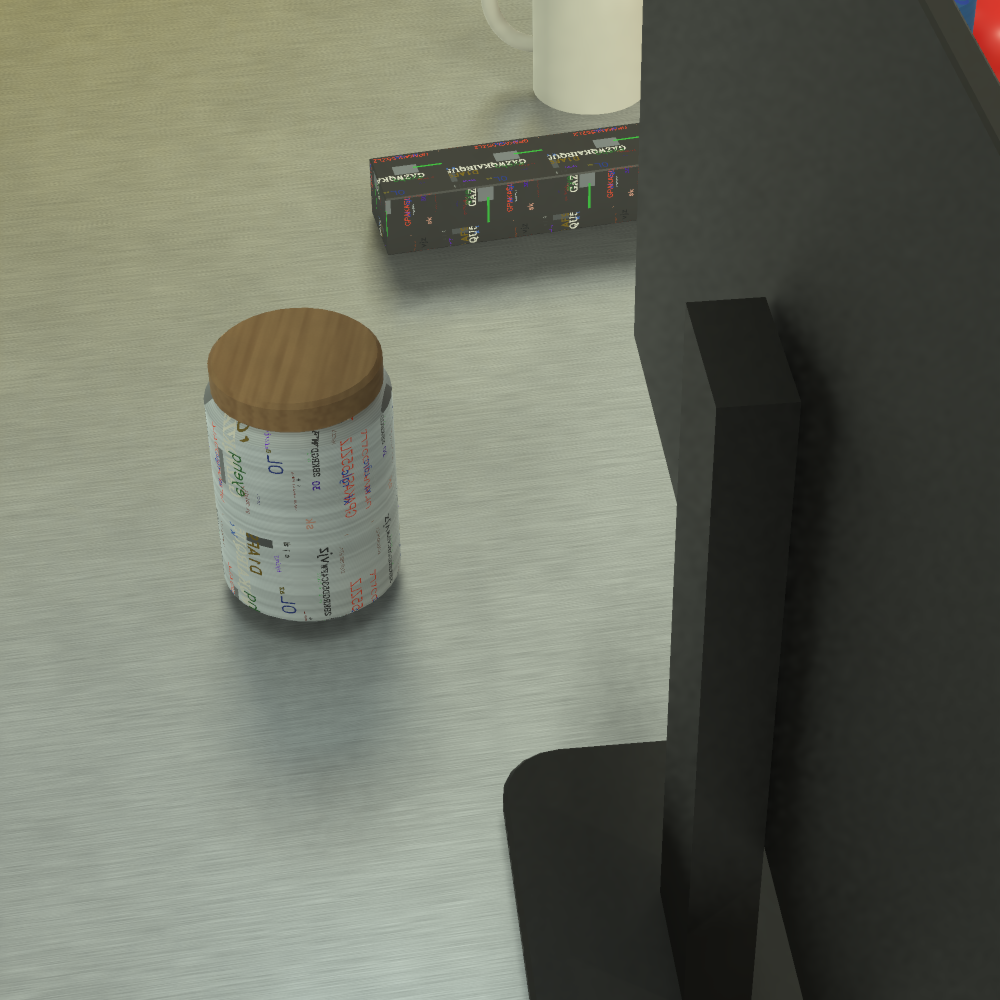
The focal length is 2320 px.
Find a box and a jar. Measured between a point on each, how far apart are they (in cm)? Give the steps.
Box: at (506, 188), depth ≈ 124.4 cm
Jar: at (303, 463), depth ≈ 96.1 cm
Difference across the image ≈ 17.4 cm
Depth difference = 124.4 − 96.1 = 28.3 cm
Straight-line distance = √(difference across the image² + depth difference²) = √(17.4² + 28.3²) = 33.2 cm
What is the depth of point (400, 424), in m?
1.135
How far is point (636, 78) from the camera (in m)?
1.369
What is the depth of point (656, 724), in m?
0.970
